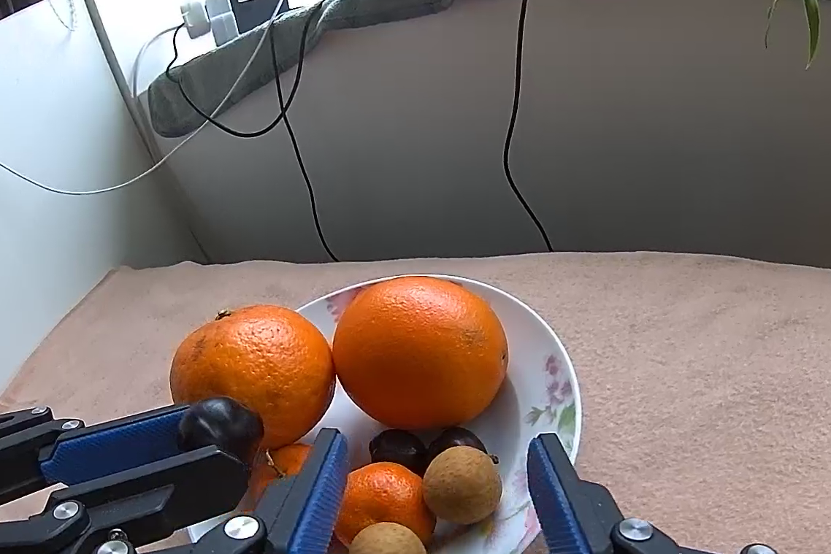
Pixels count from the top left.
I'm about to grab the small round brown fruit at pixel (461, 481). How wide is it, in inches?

In reality, the small round brown fruit at pixel (461, 481) is 1.0 in wide.

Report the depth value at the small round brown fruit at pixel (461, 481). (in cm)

From where the picture was taken, the small round brown fruit at pixel (461, 481) is about 13.5 cm away.

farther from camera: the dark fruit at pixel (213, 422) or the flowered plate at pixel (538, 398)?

For the dark fruit at pixel (213, 422) versus the flowered plate at pixel (538, 398), the deeper object is the flowered plate.

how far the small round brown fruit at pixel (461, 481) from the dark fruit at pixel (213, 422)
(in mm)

distance from the small round brown fruit at pixel (461, 481) to the dark fruit at pixel (213, 422) is roughly 76 mm

